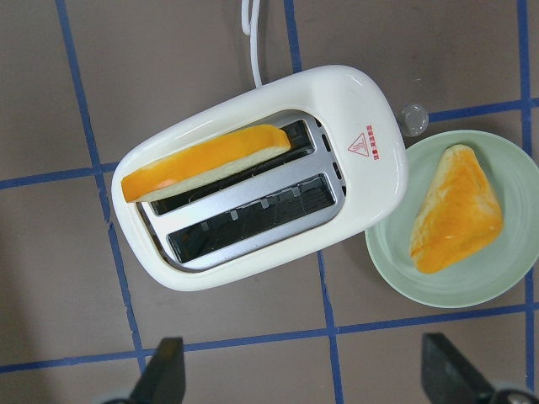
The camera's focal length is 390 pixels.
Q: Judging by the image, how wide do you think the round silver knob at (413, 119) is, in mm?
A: Approx. 21 mm.
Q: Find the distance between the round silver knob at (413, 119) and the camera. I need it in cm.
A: Approx. 29.5 cm.
